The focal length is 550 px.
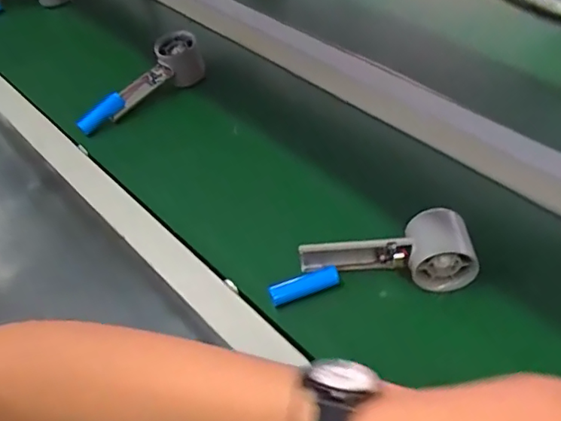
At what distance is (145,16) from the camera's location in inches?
44.47

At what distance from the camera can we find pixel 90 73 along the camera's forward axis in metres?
0.998

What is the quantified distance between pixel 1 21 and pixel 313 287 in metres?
0.720

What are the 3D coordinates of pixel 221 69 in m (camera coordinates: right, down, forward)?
(-0.108, -0.255, 0.995)

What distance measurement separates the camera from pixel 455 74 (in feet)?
4.710

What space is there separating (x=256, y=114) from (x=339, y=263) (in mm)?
618

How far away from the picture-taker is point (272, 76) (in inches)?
39.61

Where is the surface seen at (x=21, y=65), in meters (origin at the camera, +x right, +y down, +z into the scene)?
(-0.451, -0.252, 0.949)

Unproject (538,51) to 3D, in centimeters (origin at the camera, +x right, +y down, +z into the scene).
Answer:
(61.4, -37.9, 133.4)

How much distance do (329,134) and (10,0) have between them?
59.4cm

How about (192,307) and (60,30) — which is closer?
(192,307)

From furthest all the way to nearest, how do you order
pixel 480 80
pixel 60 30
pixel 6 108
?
pixel 480 80 > pixel 60 30 > pixel 6 108

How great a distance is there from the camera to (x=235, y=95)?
1.052 meters

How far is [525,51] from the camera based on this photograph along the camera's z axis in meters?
1.349

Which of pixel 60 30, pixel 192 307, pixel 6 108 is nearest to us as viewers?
pixel 192 307

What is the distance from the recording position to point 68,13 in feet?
3.038

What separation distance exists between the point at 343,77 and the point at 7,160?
48.1 centimetres

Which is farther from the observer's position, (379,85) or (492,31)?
(492,31)

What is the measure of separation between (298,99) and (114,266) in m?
0.604

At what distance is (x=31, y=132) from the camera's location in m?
0.722

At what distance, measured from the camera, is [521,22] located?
1.319 meters

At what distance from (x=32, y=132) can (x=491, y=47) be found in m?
1.111

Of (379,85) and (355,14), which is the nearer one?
(379,85)
